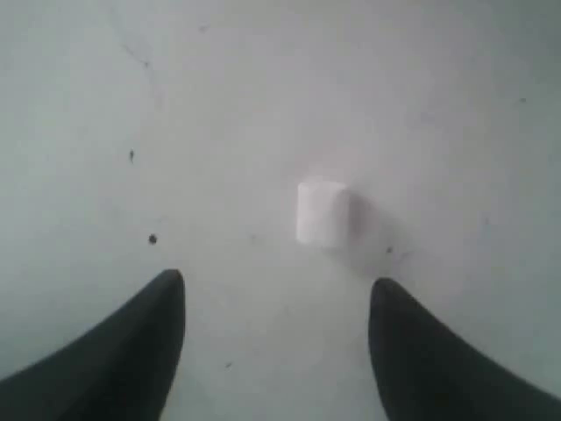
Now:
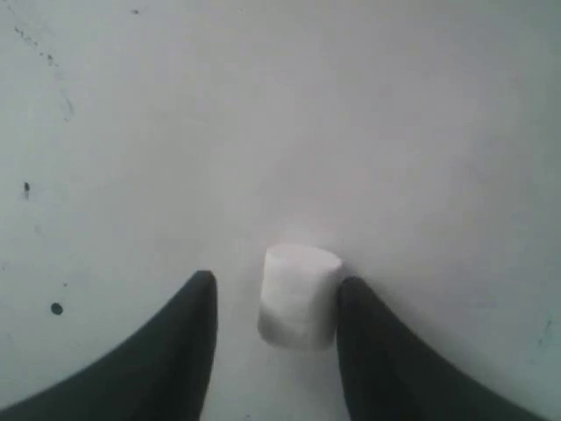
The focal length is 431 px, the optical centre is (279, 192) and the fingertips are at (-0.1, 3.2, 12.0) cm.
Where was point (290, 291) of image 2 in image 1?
[316, 206]
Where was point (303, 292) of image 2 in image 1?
[325, 205]
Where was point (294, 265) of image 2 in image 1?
[316, 189]
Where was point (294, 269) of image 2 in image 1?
[317, 192]
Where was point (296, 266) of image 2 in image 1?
[318, 190]
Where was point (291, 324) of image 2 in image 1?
[318, 227]
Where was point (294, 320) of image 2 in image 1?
[320, 225]
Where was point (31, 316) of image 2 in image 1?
[134, 246]
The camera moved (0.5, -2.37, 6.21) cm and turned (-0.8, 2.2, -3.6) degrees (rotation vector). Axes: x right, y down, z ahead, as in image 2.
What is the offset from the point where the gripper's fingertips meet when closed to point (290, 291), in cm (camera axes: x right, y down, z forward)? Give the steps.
Match in image 1: (316, 206)
Lens distortion: small
With the camera's turn undone = (316, 206) rotated by (0.8, -2.2, 3.6) degrees = (299, 202)
Shift in y = 202 - 291 = -89 px
Pixels from centre = 202 - 192 = 10 px
Depth = (focal length * move down - pixels from centre * move ahead) / shift = (431 * (-2.37) - 10 * 6.21) / (-89) = (-1021.47 - 62.1) / (-89) = -1083.57 / (-89) = 12.2 cm
Right of the camera = (x - centre x) * depth / focal length = (290 - 279) * 12.2 / 431 = 0.3 cm
Down from the camera = (y - centre y) * depth / focal length = (291 - 192) * 12.2 / 431 = 2.8 cm
Offset = (right, down, depth) - fingertips = (0.3, 2.8, 12.2) - (-0.1, 3.2, 12.0) = (0.4, -0.4, 0.2) cm
If I closed now, would that point be between the fingertips? yes
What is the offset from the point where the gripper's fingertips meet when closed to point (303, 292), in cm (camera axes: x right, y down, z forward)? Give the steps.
Match in image 1: (325, 205)
Lens distortion: small
With the camera's turn undone = (325, 205) rotated by (0.8, -2.2, 3.6) degrees = (308, 201)
Shift in y = 201 - 292 = -91 px
Pixels from centre = 201 - 192 = 9 px
Depth = (focal length * move down - pixels from centre * move ahead) / shift = (431 * (-2.37) - 9 * 6.21) / (-91) = (-1021.47 - 55.89) / (-91) = -1077.36 / (-91) = 11.8 cm
Right of the camera = (x - centre x) * depth / focal length = (303 - 279) * 11.8 / 431 = 0.7 cm
Down from the camera = (y - centre y) * depth / focal length = (292 - 192) * 11.8 / 431 = 2.7 cm
Offset = (right, down, depth) - fingertips = (0.7, 2.7, 11.8) - (-0.1, 3.2, 12.0) = (0.8, -0.5, -0.2) cm
If I closed now, would that point be between the fingertips? yes
